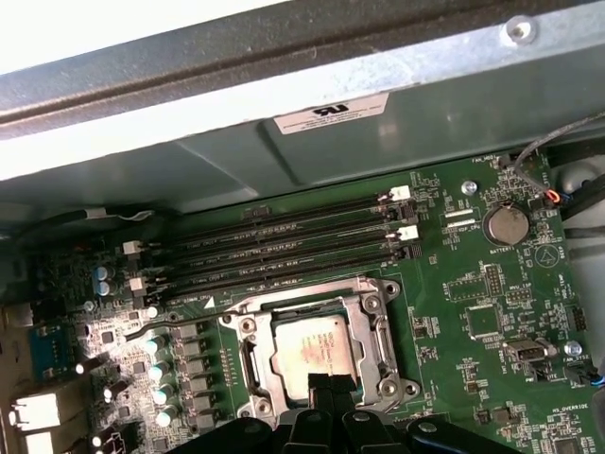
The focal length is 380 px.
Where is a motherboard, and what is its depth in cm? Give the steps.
Location: (421, 283)
Edge pixels: (36, 304), (579, 304)
Span in the image = 579 - 36 = 543 px
Actual span ≈ 29.8 cm
Distance from the camera = focal length × actual span / span in the image = 380 × 29.8 / 543 = 20.9 cm
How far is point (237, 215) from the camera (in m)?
0.21
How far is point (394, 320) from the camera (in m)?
0.21
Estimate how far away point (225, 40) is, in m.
0.06
